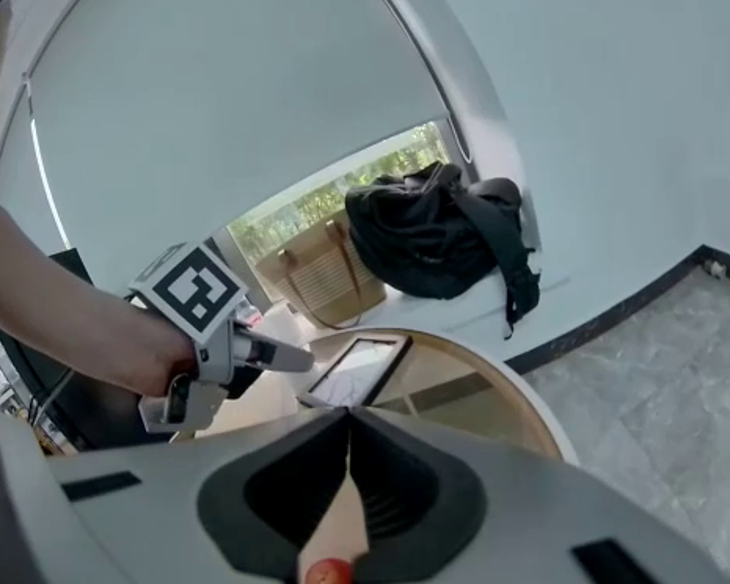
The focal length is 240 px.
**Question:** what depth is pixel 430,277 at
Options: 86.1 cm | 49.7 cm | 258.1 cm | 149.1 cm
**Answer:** 49.7 cm

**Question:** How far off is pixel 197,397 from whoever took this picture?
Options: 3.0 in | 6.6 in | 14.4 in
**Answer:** 6.6 in

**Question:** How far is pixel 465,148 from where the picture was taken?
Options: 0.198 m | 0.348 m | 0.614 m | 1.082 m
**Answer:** 0.614 m

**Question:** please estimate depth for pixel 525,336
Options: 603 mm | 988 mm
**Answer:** 603 mm

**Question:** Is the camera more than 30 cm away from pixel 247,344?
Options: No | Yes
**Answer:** No

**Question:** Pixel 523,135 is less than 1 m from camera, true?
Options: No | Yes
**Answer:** Yes

